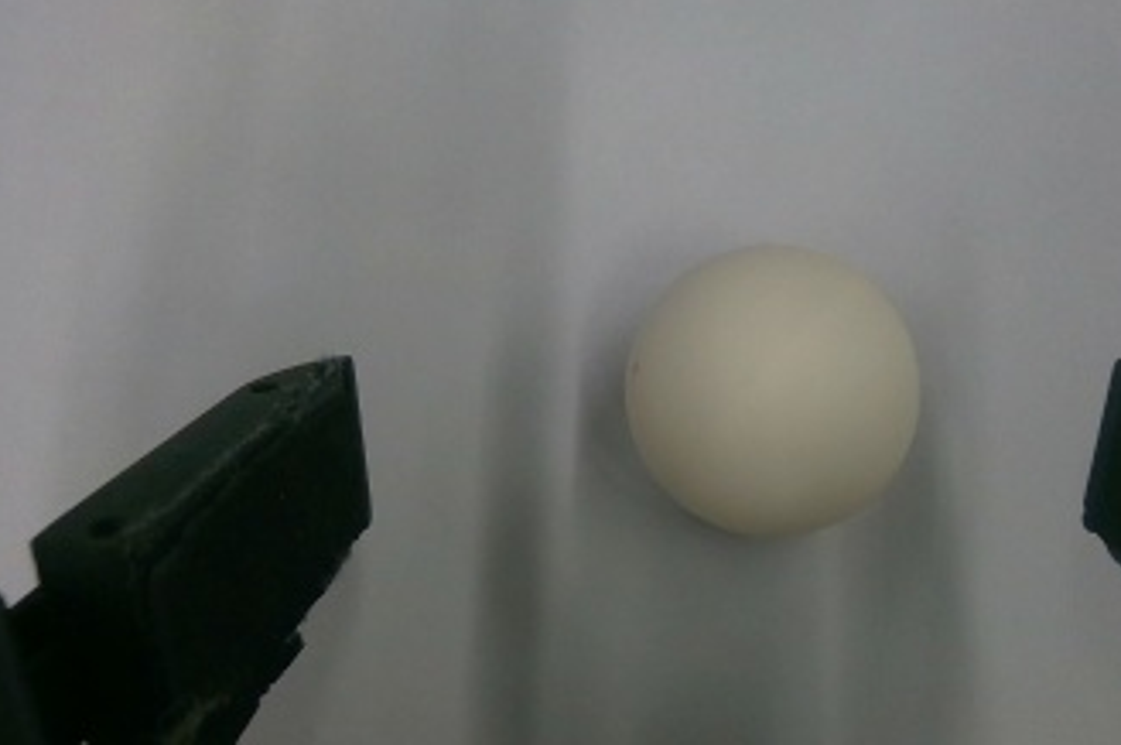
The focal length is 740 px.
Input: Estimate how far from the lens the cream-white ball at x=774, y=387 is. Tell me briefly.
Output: The cream-white ball at x=774, y=387 lies at roughly 0.086 metres from the camera.
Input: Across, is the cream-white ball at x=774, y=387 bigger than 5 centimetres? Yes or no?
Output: No
